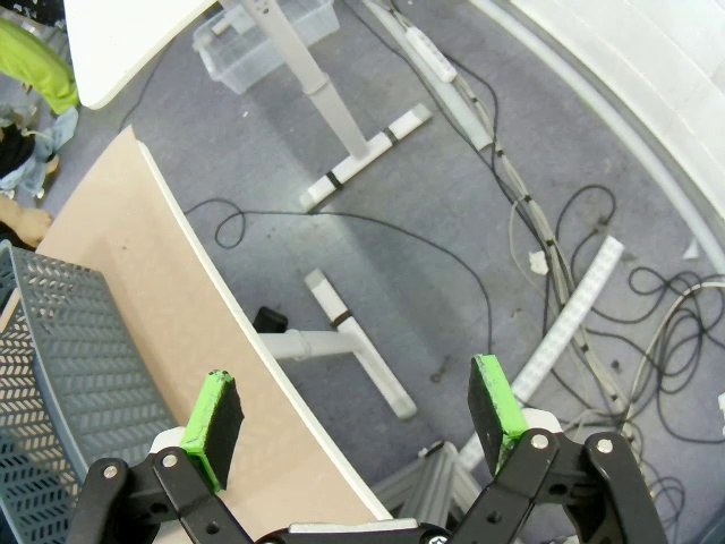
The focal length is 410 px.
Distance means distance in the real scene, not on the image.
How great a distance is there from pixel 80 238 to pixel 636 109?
53.96 inches

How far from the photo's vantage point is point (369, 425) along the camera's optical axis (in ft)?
3.83

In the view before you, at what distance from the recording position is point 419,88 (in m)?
1.26

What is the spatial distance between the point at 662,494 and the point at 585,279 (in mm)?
732

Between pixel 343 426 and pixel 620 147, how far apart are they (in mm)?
1215

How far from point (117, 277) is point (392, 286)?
2.924 ft

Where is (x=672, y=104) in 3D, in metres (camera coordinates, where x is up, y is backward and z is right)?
(0.477, -0.808, 0.835)

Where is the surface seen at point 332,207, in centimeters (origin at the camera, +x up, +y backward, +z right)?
(23.2, -128.2, -9.5)

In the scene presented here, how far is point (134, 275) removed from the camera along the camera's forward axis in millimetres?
373

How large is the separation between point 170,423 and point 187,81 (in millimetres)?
1686

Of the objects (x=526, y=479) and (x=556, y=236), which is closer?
(x=526, y=479)

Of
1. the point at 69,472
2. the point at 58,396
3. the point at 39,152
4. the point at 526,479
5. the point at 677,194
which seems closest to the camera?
the point at 526,479

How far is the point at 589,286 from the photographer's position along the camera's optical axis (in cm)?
103.3

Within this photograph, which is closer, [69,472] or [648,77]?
[69,472]

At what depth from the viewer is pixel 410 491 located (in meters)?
0.85

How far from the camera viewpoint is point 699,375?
2.985ft

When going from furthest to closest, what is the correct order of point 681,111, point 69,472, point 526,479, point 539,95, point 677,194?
point 539,95, point 677,194, point 681,111, point 69,472, point 526,479

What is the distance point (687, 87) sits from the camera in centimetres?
70.9

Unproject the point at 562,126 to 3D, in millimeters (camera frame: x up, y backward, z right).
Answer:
(484, -1119, 623)

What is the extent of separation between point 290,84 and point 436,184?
68.4 cm

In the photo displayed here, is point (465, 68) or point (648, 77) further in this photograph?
point (465, 68)

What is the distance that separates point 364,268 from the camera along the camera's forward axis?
1.23m

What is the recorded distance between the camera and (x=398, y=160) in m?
1.24
